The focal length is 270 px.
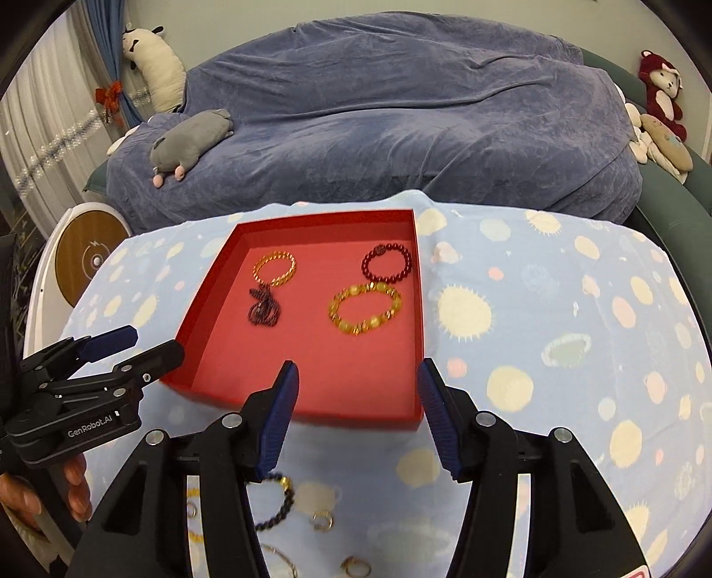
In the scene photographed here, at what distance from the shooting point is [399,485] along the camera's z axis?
7.08 inches

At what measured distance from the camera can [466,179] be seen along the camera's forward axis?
28.30 inches

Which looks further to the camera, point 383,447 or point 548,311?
point 548,311

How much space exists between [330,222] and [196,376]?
0.247 m

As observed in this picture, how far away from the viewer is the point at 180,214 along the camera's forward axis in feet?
2.917

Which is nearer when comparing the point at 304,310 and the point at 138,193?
the point at 304,310

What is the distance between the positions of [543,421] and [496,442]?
0.616ft

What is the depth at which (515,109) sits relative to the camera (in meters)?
0.741

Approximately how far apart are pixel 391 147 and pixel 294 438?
765mm

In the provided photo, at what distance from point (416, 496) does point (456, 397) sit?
0.145 meters

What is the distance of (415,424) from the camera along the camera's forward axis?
0.185 metres

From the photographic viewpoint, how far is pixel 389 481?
0.183 metres

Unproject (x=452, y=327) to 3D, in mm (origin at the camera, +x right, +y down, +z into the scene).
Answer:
(94, 28, 260)

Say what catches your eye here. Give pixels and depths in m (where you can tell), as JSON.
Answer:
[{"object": "dark red bead bracelet", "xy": [386, 263]}, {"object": "black-and-gold bead bracelet", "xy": [281, 503]}, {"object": "red tray", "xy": [209, 289], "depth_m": 0.296}, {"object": "dark beaded strand", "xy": [265, 307]}, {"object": "white plush", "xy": [155, 67]}, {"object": "gold chain bracelet", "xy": [275, 268]}]

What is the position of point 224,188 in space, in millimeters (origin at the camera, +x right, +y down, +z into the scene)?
(-460, -385, 822)

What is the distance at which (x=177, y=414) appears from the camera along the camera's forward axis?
0.236 m

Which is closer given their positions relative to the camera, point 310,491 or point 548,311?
point 310,491

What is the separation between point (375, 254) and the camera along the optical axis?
0.336 meters
